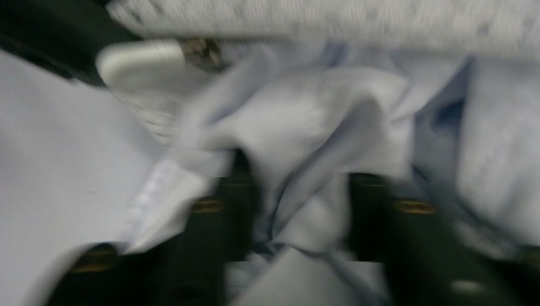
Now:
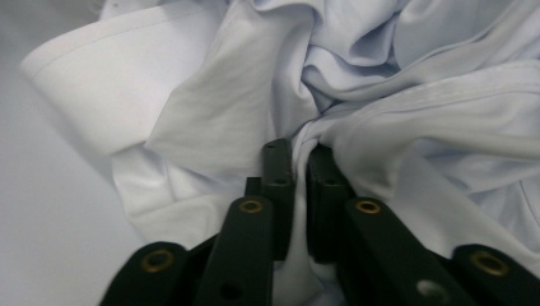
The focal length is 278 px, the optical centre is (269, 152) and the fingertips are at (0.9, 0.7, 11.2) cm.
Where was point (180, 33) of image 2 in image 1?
[194, 175]
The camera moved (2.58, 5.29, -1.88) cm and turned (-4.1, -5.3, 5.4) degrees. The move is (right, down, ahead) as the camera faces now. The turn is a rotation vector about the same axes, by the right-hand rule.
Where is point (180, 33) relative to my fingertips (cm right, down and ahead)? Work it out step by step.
Match in image 1: (194, 175)
Lens distortion: small
Without the rotation = (194, 175) rotated by (4.1, 5.3, -5.4) degrees = (223, 160)
Parallax in y = 160 - 33 = 127 px
Pixels from centre = 160 - 152 = 8 px
Depth = (focal length * move down - pixels from centre * move ahead) / parallax = (278 * 5.29 - 8 * (-1.88)) / 127 = (1470.62 - (-15.04)) / 127 = 1485.66 / 127 = 11.7 cm
Right of the camera = (x - centre x) * depth / focal length = (180 - 269) * 11.7 / 278 = -3.7 cm
Down from the camera = (y - centre y) * depth / focal length = (33 - 152) * 11.7 / 278 = -5.0 cm
Offset = (right, down, depth) - fingertips = (-3.7, -5.0, 11.7) - (0.9, 0.7, 11.2) = (-4.6, -5.7, 0.5) cm
Between the fingers? no
